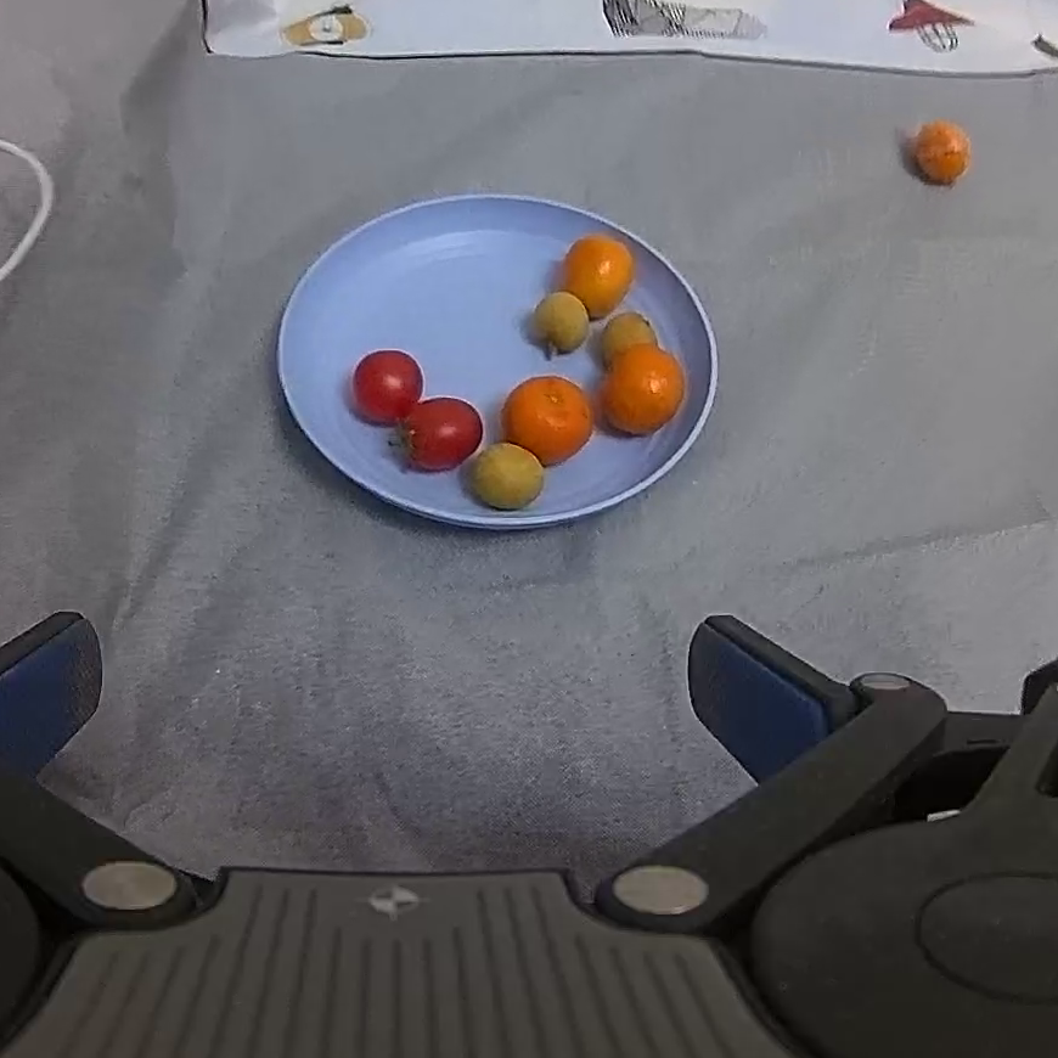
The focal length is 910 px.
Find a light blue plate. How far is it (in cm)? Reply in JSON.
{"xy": [437, 280], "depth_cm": 44.8}
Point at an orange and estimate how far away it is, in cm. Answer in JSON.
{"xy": [545, 417], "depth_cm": 36.8}
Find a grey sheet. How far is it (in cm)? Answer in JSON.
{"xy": [997, 439], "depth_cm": 37.1}
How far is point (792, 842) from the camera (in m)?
0.06
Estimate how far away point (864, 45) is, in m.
0.58
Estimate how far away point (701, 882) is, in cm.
6.0
